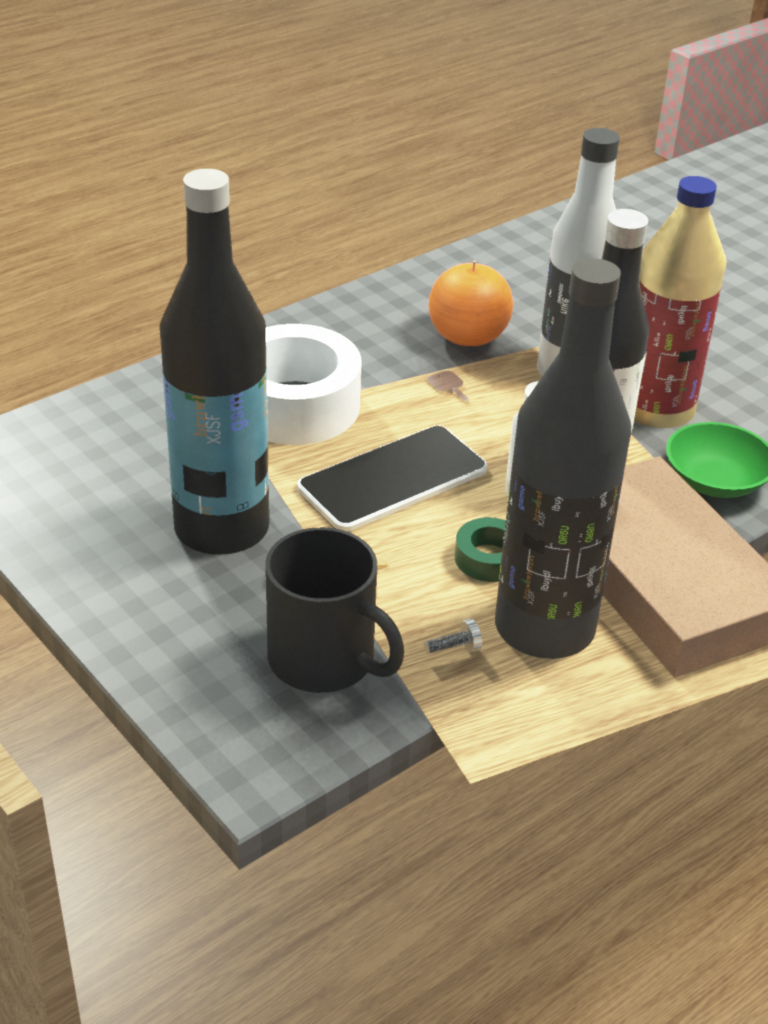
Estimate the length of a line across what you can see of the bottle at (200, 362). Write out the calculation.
Physical size ≈ 7.4 cm
Edges: (162, 365), (265, 358)
Size in the image = √((265 − 162)² + (365 − 358)²) = 103 px
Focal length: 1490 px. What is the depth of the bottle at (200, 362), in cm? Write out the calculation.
Distance from the camera = focal length × physical size ÷ size in the image = 1490 × 7.4 ÷ 103 = 107.0 cm
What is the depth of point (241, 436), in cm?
109.2
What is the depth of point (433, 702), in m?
1.04
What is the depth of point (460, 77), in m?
3.59
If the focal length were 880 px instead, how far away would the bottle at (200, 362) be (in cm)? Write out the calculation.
Distance from the camera = focal length × physical size ÷ size in the image = 880 × 7.4 ÷ 103 = 63.2 cm
